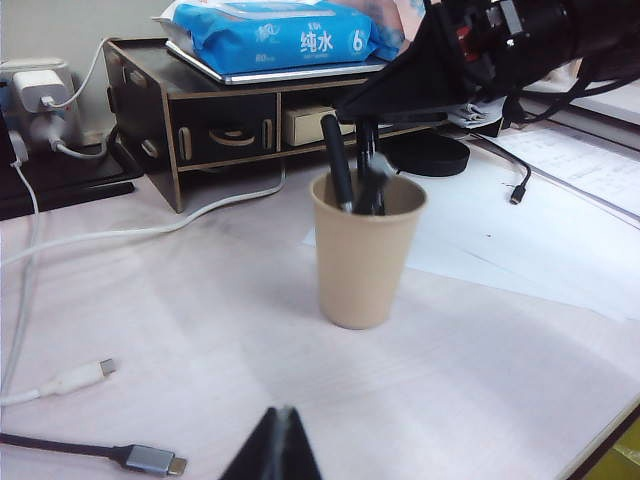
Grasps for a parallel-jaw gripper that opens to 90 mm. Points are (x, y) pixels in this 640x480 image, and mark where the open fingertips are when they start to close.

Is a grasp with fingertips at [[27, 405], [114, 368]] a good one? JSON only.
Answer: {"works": false, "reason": "slips"}

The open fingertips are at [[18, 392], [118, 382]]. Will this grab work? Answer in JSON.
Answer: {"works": false, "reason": "slips"}

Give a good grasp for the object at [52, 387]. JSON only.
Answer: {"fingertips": [[64, 367], [79, 407]]}

